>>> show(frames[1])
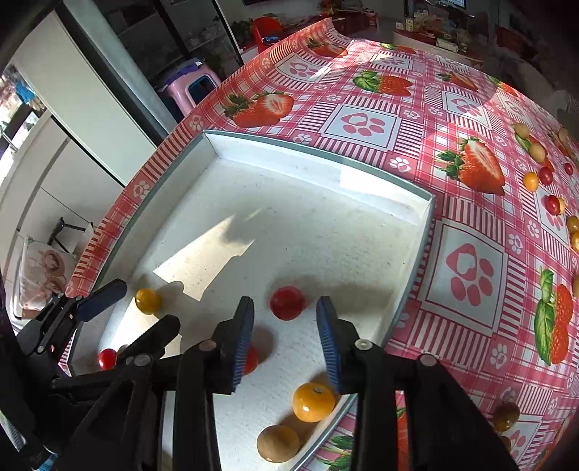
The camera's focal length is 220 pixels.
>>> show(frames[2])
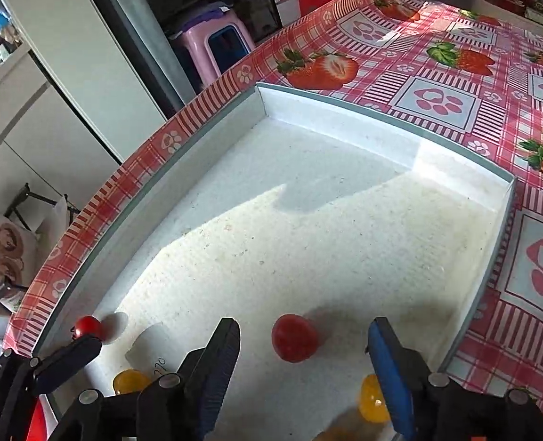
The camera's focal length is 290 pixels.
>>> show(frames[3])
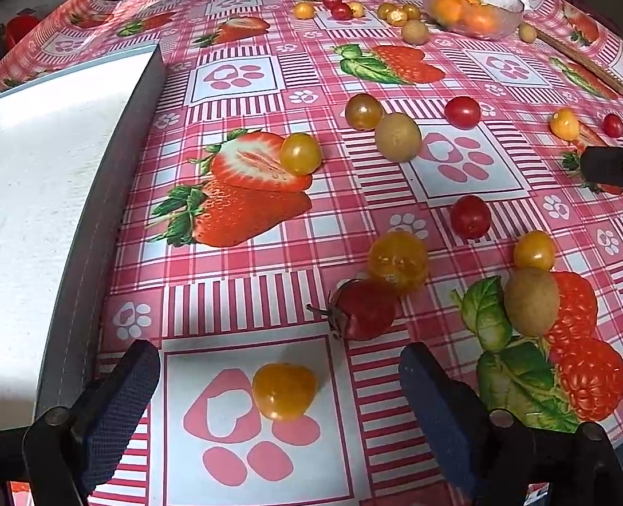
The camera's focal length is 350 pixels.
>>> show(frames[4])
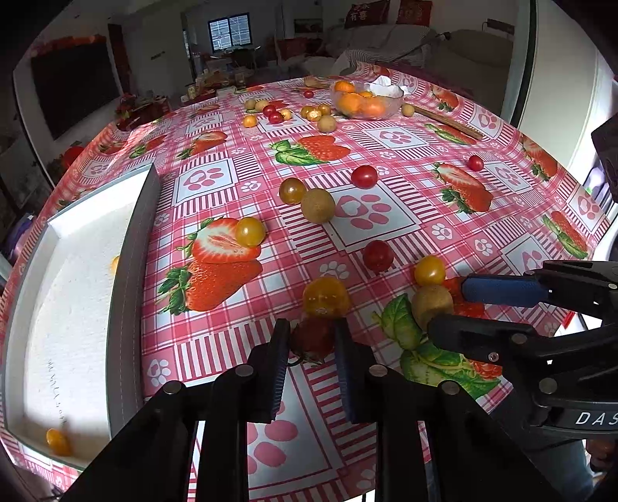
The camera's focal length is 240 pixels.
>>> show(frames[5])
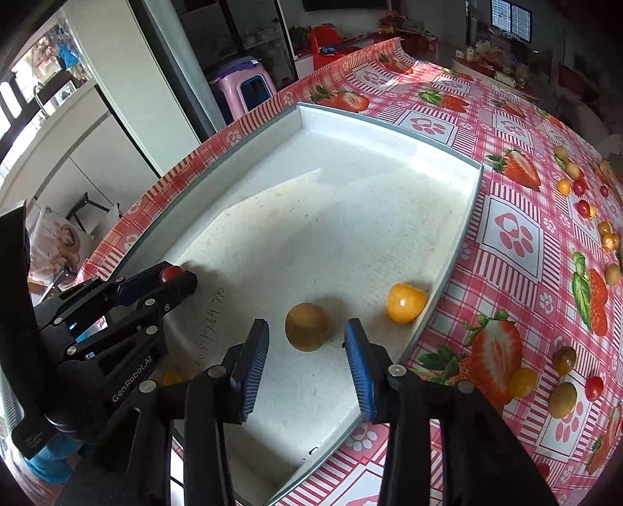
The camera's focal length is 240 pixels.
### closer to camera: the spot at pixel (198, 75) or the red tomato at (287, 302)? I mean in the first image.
red tomato at (287, 302)

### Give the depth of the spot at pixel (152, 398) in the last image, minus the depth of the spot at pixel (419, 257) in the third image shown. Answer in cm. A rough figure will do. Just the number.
-7

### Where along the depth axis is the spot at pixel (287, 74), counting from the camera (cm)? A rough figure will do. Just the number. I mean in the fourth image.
267

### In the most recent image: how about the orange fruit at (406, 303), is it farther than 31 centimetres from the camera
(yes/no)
No

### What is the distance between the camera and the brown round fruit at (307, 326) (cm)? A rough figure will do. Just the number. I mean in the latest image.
13

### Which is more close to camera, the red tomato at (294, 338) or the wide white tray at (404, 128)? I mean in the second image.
red tomato

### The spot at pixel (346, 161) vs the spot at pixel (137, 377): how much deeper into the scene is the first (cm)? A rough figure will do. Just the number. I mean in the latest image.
13

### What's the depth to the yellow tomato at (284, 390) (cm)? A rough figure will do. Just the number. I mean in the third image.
11

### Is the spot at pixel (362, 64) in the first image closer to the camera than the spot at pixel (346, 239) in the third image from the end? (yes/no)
No

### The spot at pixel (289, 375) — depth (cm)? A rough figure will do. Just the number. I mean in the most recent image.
13

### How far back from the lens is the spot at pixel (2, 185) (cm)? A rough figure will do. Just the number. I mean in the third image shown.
18

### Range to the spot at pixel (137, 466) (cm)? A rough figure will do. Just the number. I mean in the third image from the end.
10

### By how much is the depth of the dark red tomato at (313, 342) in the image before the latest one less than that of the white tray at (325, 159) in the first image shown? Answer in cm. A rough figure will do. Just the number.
4

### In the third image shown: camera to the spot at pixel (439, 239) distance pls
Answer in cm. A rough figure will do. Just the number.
16

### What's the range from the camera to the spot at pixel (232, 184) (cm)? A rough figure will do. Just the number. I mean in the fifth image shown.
22

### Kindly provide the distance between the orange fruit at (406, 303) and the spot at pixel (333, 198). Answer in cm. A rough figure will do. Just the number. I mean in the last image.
11

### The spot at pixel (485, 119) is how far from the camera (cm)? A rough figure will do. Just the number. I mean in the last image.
24

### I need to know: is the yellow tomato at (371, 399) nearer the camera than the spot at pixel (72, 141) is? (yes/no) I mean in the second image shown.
Yes

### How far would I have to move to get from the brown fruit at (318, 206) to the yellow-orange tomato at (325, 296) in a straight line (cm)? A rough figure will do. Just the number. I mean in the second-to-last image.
7

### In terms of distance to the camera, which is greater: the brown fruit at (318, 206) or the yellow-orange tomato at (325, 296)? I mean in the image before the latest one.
brown fruit

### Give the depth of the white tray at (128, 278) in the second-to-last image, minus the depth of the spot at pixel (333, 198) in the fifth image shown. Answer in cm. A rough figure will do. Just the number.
-7

